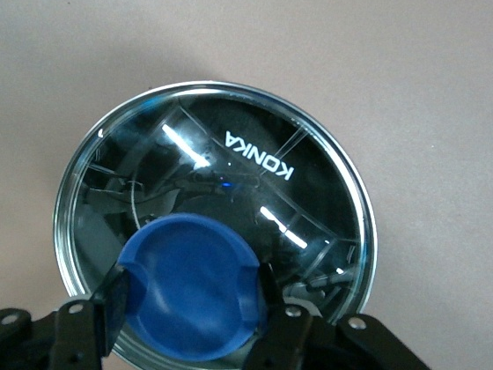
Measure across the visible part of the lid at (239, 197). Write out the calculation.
Physical size ≈ 15.7 cm
Opposite edges: (62, 179), (371, 212)
Size in pixels = √((371 − 62)² + (212 − 179)²) = 311 px
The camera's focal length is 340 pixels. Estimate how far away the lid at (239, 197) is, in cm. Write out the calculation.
Depth = focal length × physical size / size in pixels = 340 × 15.7 / 311 = 17.2 cm
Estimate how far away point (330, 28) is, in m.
0.234
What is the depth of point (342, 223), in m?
0.178
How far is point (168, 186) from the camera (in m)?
0.199
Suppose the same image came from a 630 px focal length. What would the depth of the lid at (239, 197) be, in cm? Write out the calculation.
Depth = focal length × physical size / size in pixels = 630 × 15.7 / 311 = 31.8 cm
